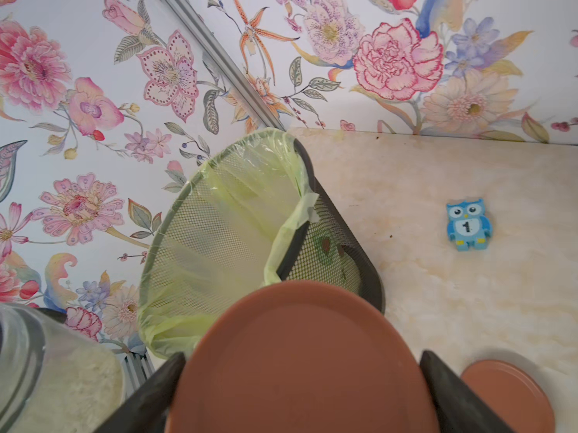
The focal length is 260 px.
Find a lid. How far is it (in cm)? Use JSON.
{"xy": [303, 385], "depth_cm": 8.2}
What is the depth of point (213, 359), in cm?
8.2
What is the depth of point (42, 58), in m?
0.479
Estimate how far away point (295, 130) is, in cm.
76.8
